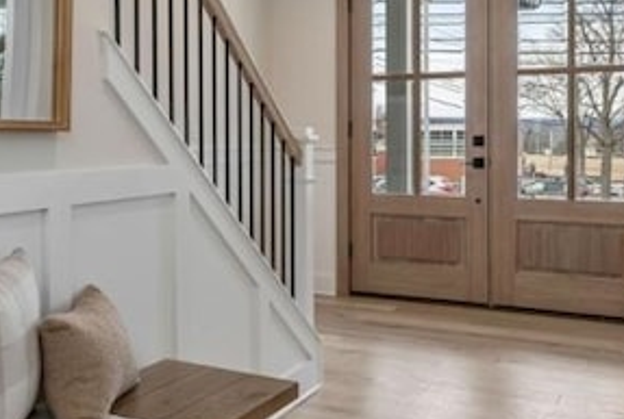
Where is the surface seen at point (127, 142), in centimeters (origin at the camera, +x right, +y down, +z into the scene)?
(-53, -19, 240)

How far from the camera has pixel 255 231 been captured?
367 centimetres

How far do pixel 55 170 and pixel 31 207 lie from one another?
0.45ft

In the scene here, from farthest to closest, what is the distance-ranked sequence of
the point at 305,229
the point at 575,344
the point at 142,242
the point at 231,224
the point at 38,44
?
the point at 575,344 → the point at 305,229 → the point at 231,224 → the point at 142,242 → the point at 38,44

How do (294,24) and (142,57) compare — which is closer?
(142,57)

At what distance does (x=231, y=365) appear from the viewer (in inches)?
119

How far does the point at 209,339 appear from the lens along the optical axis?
288 cm

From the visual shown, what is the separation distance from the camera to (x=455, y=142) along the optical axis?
550cm

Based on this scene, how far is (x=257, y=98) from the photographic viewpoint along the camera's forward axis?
339 centimetres

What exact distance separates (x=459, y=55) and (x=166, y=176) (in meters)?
3.28

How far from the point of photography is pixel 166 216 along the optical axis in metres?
2.59

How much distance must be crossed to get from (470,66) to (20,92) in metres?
3.85

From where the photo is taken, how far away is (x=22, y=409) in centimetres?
176

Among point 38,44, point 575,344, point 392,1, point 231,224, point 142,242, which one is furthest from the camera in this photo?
point 392,1

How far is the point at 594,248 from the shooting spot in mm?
5250

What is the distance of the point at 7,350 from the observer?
5.57ft

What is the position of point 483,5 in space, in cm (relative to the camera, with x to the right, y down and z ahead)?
(103, -125, 533)

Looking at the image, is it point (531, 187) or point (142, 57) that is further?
point (531, 187)

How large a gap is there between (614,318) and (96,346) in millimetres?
4015

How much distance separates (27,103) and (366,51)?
3.89 meters

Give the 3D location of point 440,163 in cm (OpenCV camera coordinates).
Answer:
(79, -29, 556)

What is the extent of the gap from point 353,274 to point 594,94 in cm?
185

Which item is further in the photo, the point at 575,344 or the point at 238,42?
the point at 575,344
